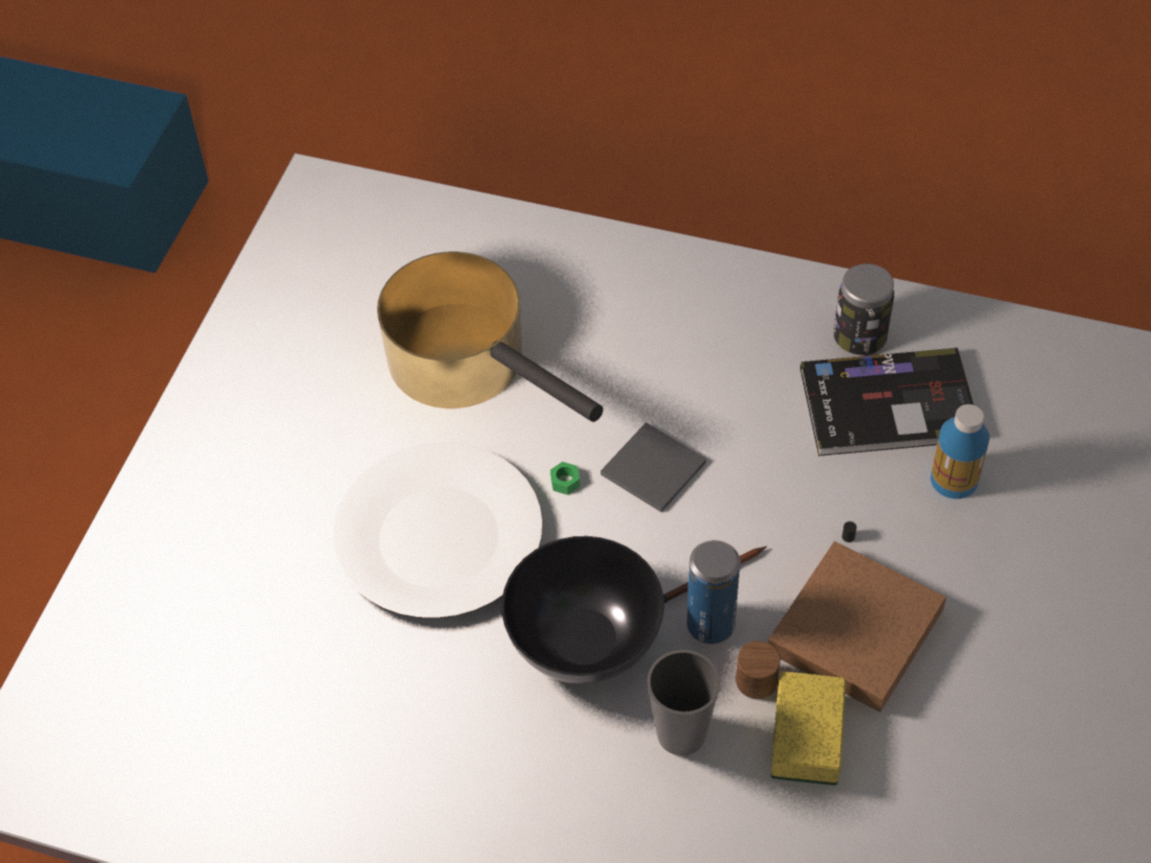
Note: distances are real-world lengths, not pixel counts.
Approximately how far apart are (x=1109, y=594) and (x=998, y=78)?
1931 millimetres

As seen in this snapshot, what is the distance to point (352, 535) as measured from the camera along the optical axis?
6.936ft

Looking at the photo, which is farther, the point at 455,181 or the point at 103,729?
the point at 455,181

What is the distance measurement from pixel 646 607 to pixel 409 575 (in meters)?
0.274

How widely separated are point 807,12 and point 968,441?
202.2 cm

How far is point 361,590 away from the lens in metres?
2.060

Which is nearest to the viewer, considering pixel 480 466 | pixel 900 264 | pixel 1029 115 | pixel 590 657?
pixel 590 657

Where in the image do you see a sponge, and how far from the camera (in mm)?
(809,728), 1929 mm

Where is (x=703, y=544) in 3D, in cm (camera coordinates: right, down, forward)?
(13.4, 11.8, 195.4)

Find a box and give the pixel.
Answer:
(857, 624)

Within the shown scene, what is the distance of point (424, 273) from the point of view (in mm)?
2276

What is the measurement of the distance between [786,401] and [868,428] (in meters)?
0.107

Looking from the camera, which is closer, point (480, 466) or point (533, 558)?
point (533, 558)

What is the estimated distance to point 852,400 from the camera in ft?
7.253

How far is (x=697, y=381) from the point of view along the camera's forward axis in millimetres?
2253

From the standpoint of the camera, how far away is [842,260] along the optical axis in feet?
11.405

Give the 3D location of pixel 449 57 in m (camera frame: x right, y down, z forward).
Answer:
(-0.259, -0.768, 3.833)

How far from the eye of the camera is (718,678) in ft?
6.181

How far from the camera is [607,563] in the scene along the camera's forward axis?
6.734ft
